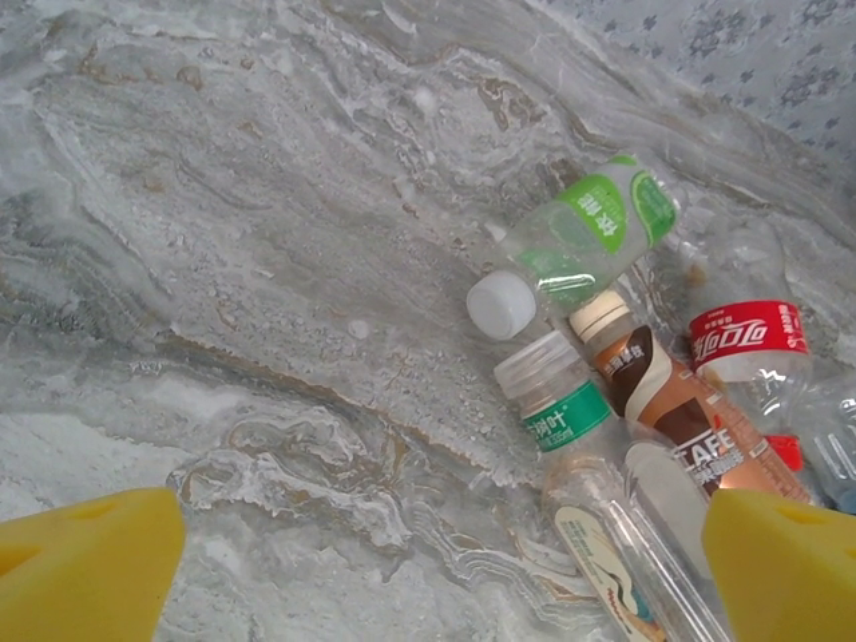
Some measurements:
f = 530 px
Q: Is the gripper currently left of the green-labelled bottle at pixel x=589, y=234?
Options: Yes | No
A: Yes
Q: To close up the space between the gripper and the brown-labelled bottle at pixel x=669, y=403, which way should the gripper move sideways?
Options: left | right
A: right
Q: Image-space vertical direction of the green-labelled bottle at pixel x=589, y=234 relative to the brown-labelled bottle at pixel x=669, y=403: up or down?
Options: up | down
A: up
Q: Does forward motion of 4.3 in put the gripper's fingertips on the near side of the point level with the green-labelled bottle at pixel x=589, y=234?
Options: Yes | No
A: Yes
